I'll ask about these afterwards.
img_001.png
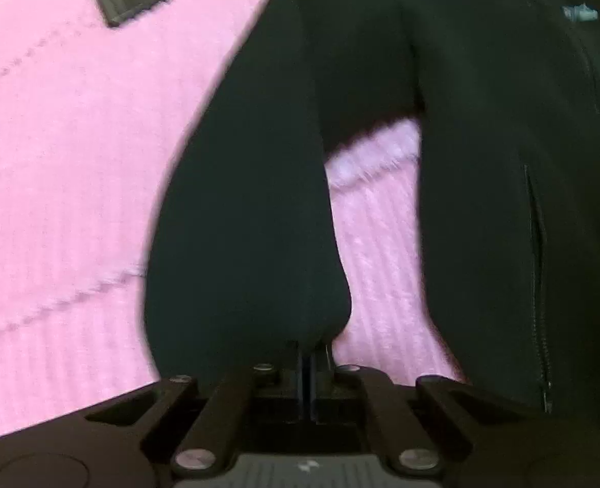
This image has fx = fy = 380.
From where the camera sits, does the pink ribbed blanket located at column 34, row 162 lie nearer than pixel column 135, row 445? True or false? False.
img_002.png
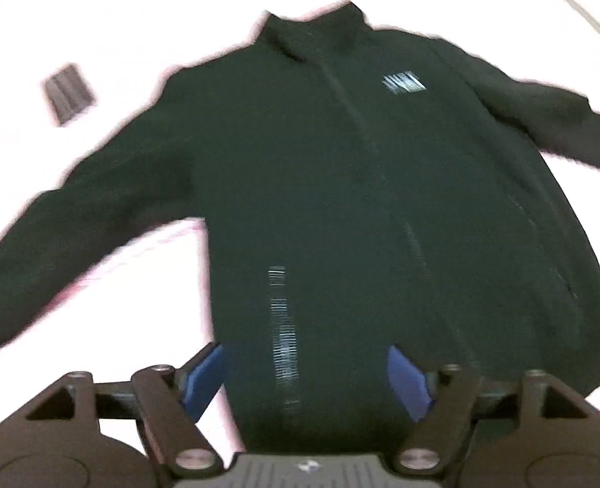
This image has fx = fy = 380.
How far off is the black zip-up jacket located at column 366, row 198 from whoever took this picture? 36.6 centimetres.
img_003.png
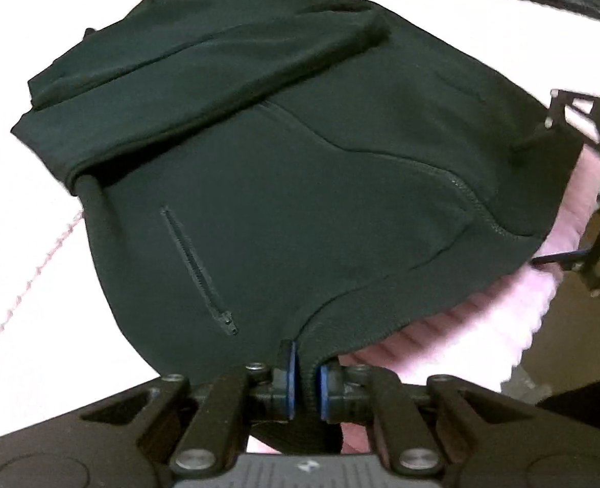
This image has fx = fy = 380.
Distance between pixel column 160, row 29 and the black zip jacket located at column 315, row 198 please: 40.2 centimetres.
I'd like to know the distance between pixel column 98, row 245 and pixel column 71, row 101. 25.8 centimetres.
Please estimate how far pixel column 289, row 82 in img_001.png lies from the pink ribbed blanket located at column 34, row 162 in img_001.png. 20.8 centimetres.
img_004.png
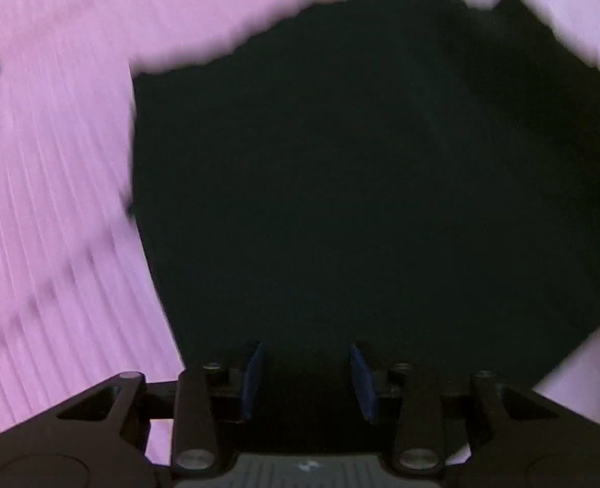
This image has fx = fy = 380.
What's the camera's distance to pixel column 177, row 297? 21.7 centimetres.
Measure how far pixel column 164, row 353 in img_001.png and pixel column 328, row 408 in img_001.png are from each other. 12.4 centimetres.
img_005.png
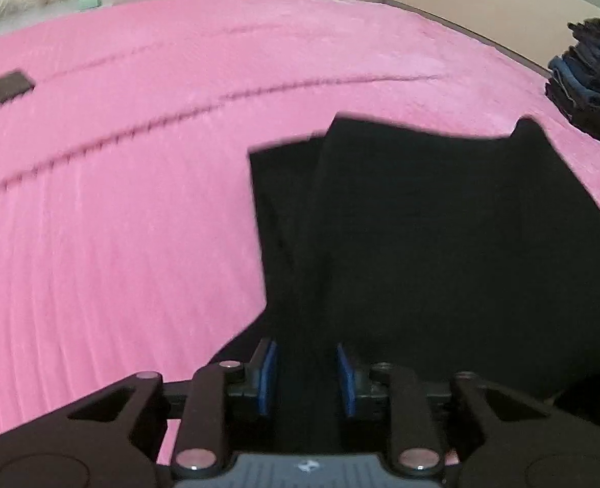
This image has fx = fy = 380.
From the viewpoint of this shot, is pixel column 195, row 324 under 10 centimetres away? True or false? False.
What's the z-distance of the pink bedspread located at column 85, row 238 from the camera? 25.2 centimetres.
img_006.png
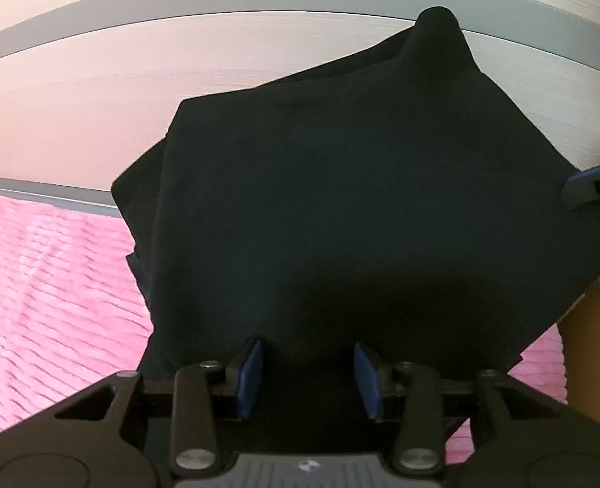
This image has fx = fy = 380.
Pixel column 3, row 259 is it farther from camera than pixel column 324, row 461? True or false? True.
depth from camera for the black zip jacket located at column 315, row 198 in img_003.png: 32.1 centimetres.
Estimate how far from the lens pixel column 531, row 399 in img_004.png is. 7.6 centimetres.
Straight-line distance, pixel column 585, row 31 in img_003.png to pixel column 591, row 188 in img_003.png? 44.0 centimetres.
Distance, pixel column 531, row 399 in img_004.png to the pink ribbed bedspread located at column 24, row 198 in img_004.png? 32.5 centimetres.
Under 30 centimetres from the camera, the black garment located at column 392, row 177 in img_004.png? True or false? True.
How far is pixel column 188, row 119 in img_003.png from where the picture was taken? 37.3 centimetres.
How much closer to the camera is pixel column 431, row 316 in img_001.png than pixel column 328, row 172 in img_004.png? 4.2 centimetres.
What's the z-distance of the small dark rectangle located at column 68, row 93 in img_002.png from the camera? 46.5 centimetres.
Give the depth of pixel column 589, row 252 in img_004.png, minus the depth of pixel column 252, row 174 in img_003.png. -10.9 centimetres.
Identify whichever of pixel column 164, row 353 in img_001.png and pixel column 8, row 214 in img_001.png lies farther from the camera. Pixel column 8, row 214 in img_001.png.
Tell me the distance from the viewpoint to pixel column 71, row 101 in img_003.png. 42.2 centimetres.
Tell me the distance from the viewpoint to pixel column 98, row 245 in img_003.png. 31.0 centimetres.
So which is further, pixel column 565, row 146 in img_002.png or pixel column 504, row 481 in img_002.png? Pixel column 565, row 146 in img_002.png.
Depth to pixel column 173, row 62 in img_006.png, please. 38.8 centimetres.
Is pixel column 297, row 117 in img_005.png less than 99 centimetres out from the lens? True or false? True.
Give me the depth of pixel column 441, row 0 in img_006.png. 27.9 centimetres.
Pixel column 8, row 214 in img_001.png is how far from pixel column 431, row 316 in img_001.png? 30.8 centimetres.
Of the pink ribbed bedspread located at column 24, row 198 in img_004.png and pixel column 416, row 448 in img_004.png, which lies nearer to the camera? Pixel column 416, row 448 in img_004.png.
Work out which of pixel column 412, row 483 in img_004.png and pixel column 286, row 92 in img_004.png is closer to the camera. Pixel column 412, row 483 in img_004.png.
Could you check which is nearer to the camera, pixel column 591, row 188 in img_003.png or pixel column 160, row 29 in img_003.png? Pixel column 591, row 188 in img_003.png.
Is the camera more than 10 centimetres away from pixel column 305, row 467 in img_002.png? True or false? False.
